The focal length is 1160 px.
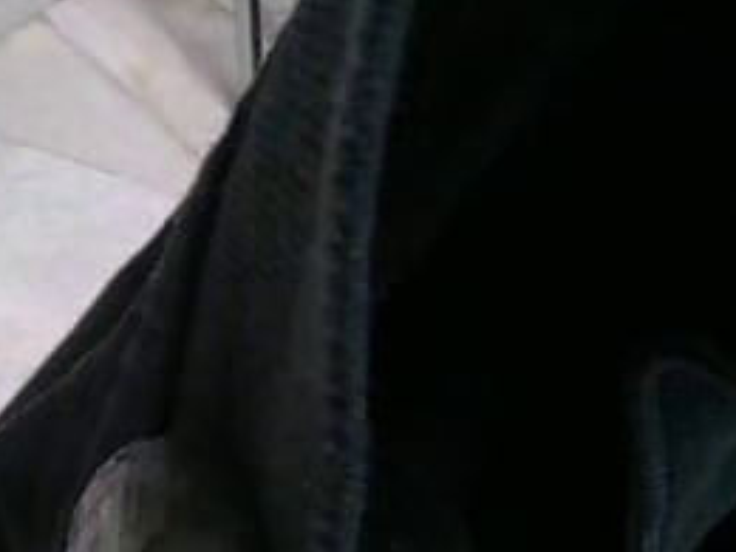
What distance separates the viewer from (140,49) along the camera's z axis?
4.177 ft

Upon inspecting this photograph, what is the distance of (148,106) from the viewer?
1216mm

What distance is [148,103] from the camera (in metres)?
1.219

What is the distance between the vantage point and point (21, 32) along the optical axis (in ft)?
3.961

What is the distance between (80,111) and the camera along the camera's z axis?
116.1 cm

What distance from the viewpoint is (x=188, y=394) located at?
0.093 meters

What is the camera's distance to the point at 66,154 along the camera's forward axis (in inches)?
43.67

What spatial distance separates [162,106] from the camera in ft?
4.020

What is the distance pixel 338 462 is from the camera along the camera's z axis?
63 mm
